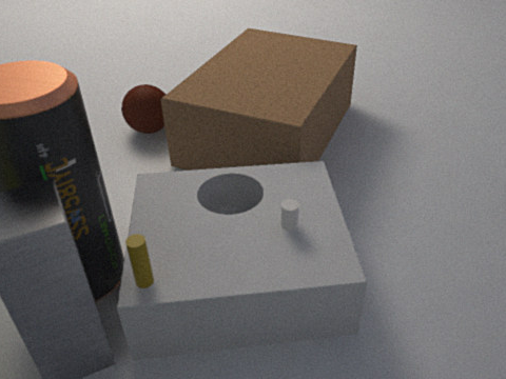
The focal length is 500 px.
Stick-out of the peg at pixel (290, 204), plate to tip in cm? 1.6
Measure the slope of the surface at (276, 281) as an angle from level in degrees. 0
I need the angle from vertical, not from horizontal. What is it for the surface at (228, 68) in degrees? 90
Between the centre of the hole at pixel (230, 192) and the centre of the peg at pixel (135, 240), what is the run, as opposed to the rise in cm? 8.2
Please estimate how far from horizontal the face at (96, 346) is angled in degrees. 90
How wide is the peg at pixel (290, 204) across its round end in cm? 1.0
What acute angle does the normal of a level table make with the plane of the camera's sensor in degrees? 38
